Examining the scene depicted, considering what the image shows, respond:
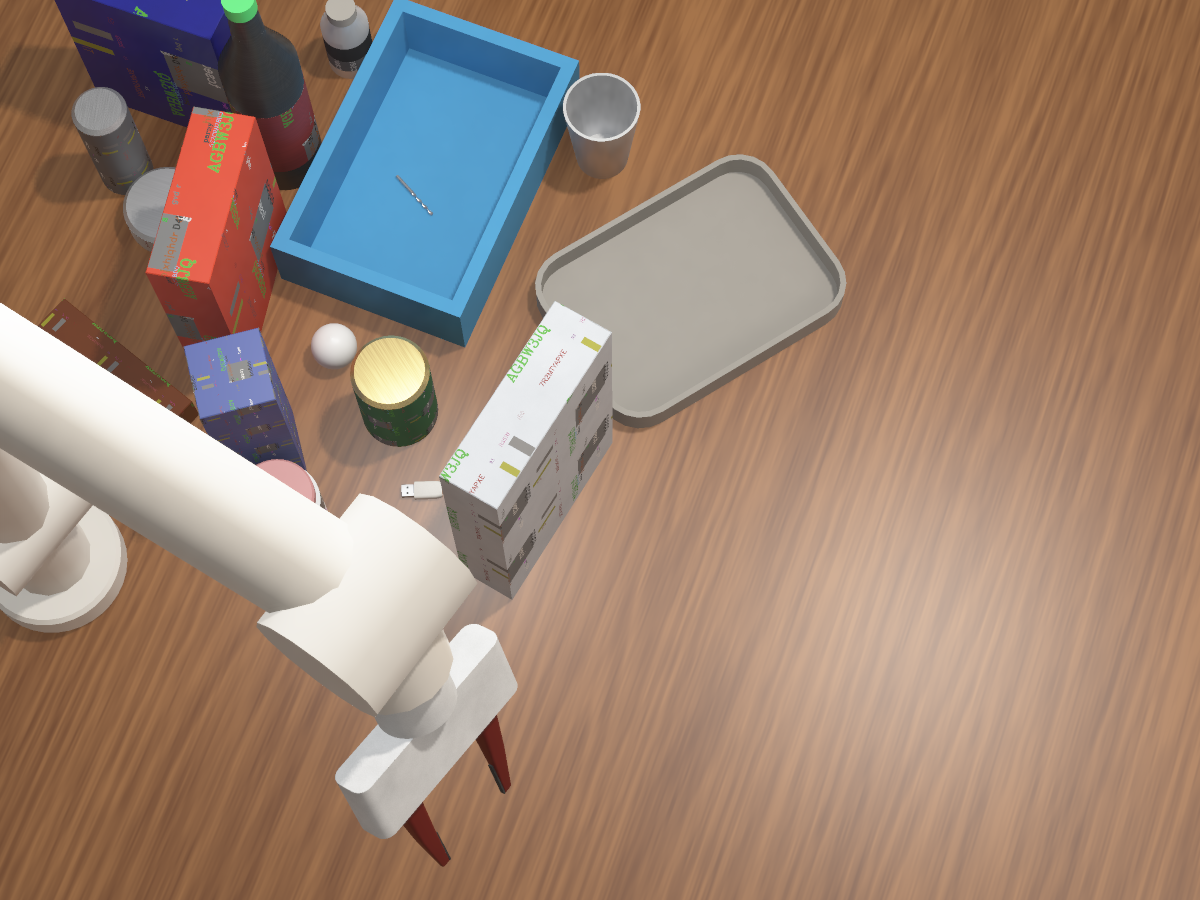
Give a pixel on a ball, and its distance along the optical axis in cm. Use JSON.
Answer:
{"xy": [334, 346], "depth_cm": 204.6}

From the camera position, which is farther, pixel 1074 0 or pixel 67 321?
pixel 1074 0

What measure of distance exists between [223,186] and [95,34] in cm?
26.3

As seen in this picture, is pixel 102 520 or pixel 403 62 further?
pixel 403 62

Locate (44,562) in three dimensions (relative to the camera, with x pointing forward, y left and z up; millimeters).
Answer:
(1864, 489, -99)

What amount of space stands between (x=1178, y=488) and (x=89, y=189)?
1122 millimetres

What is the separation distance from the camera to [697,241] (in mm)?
2125

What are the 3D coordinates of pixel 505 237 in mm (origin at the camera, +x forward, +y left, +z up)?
(2084, 93, 209)

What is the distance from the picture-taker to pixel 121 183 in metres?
2.121

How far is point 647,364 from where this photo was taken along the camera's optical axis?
208.0 cm

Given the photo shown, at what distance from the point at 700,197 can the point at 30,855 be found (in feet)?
2.968

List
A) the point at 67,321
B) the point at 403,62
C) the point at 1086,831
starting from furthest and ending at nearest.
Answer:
the point at 403,62 → the point at 67,321 → the point at 1086,831

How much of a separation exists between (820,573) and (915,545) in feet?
0.313

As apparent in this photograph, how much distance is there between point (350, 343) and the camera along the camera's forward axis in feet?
6.739

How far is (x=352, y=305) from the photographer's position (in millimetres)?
2107

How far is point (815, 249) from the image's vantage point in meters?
2.114

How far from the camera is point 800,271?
2.113 meters

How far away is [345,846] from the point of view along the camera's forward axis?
192.6 centimetres
